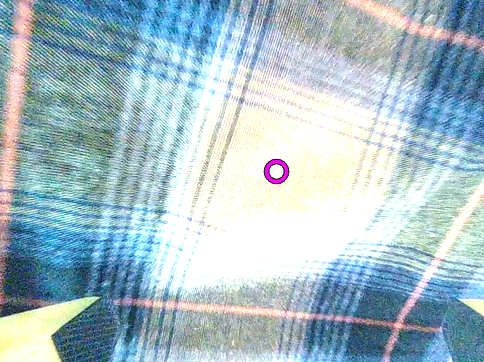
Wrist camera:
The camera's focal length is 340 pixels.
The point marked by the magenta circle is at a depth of 10.2 cm.
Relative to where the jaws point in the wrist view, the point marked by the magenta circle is 2.7 cm up.
